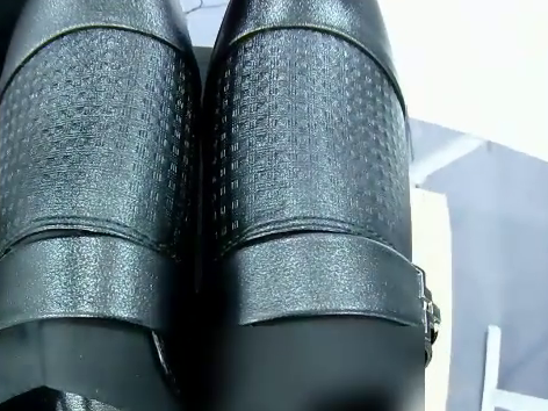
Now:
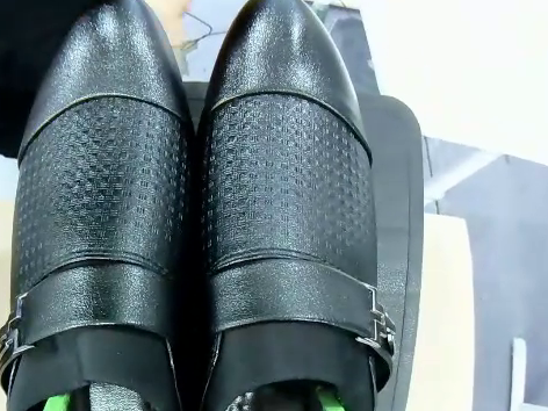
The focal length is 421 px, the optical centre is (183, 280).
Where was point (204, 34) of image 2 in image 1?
[195, 7]
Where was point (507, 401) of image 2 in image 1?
[481, 386]
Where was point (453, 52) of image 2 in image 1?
[442, 40]
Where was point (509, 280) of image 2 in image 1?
[485, 268]
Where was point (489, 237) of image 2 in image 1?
[467, 225]
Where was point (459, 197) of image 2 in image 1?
[441, 182]
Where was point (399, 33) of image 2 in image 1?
[391, 18]
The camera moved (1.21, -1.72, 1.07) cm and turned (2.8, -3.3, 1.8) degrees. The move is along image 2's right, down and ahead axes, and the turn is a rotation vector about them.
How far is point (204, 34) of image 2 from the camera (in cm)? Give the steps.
Match in image 1: (195, 7)
Lens distortion: too large to triangulate
Depth ≈ 115.1 cm
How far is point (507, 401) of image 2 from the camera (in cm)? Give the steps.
Match in image 1: (481, 386)
Lens distortion: too large to triangulate
Depth ≈ 100.7 cm
